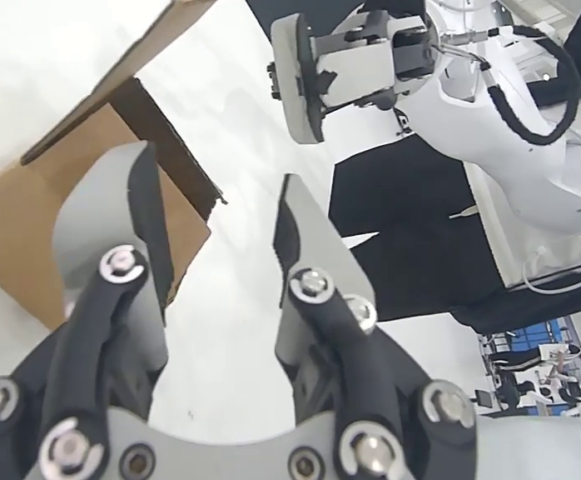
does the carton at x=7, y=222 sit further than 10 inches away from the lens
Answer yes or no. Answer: no
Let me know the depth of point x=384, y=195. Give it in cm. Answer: 75.7 centimeters
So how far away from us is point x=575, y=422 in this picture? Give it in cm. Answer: 41.1 centimeters
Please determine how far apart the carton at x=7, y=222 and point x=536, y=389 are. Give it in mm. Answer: 5778 millimeters
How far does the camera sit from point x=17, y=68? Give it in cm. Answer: 20.2 centimeters
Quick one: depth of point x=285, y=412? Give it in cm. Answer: 36.7 centimeters
